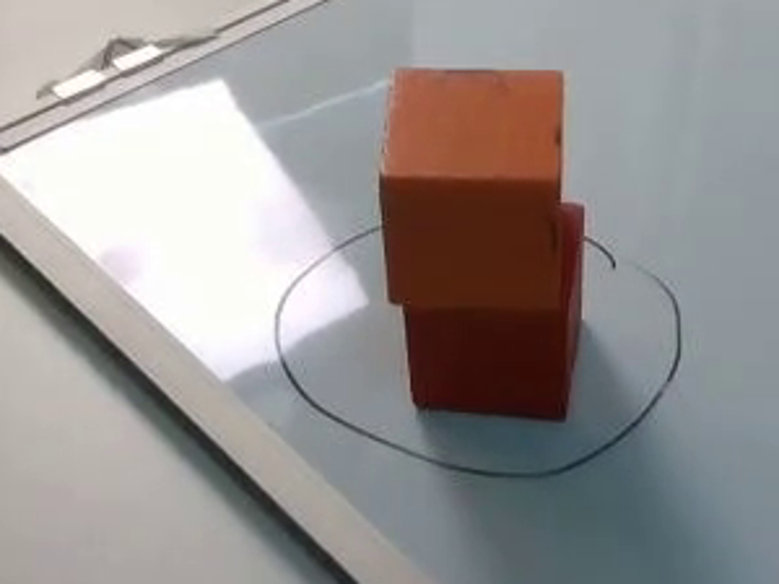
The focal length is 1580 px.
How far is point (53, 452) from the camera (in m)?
0.505
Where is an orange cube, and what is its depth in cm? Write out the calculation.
Pixel: (476, 185)
Edge pixels: (471, 71), (471, 307)
Size in the image = 307 - 71 = 236 px
Real size ≈ 6.8 cm
Distance = focal length · real size / size in the image = 1580 · 6.8 / 236 = 45.5 cm
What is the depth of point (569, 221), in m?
0.468
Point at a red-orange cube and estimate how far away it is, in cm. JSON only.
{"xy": [497, 351], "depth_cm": 48.2}
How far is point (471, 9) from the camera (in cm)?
65.7
